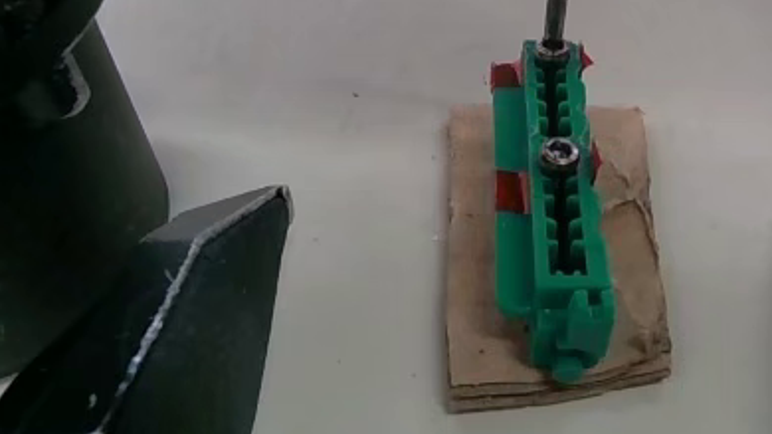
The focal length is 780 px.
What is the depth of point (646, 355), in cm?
9.0
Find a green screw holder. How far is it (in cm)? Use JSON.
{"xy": [555, 284], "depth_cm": 8.4}
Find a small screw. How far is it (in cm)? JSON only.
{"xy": [559, 155], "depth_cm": 9.2}
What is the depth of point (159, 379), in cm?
6.4
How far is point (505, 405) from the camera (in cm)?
8.7
